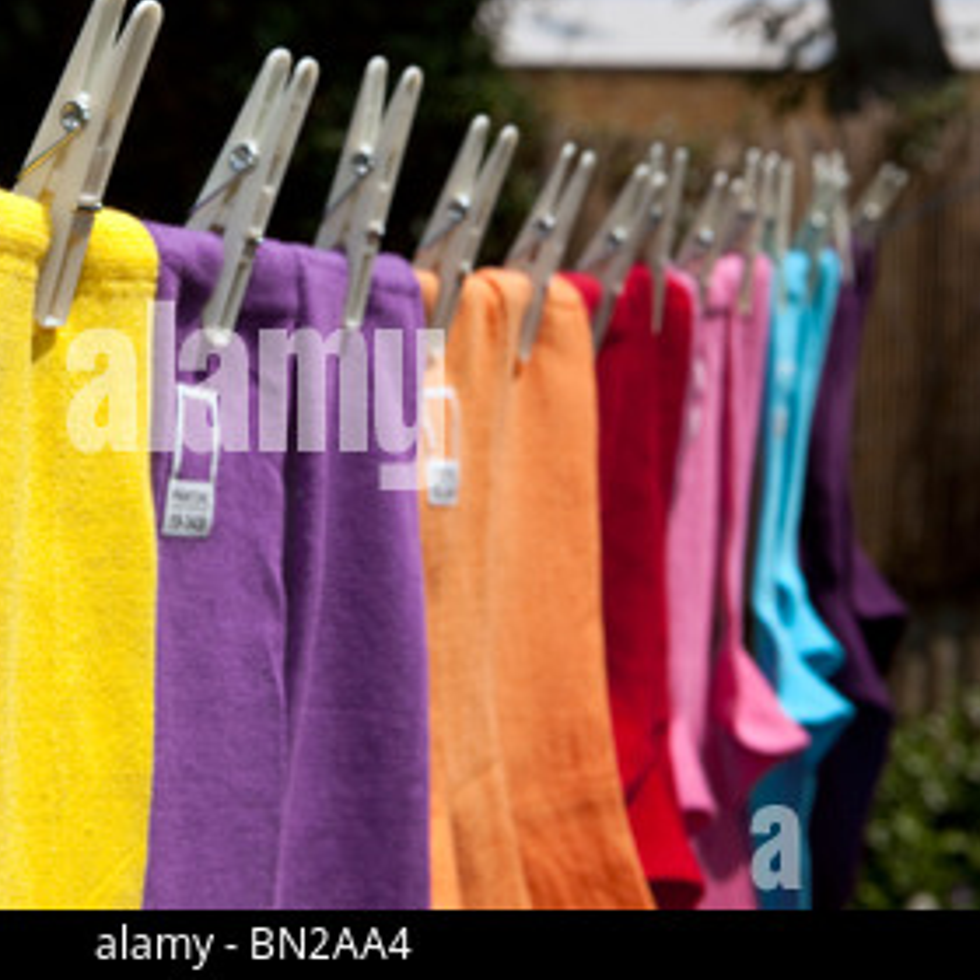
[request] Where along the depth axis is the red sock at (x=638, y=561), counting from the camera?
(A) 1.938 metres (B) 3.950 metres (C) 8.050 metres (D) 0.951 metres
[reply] (D) 0.951 metres
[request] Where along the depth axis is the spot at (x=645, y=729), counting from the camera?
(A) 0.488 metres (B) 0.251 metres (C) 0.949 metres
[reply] (C) 0.949 metres
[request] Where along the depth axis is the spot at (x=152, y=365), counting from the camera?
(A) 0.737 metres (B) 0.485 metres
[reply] (A) 0.737 metres
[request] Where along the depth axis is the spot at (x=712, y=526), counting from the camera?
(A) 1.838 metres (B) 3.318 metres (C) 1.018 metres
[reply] (C) 1.018 metres
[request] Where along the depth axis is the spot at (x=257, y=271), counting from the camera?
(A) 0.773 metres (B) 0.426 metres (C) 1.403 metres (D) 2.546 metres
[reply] (A) 0.773 metres
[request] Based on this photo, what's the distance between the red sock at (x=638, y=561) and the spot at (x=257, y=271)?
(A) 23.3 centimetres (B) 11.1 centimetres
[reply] (A) 23.3 centimetres
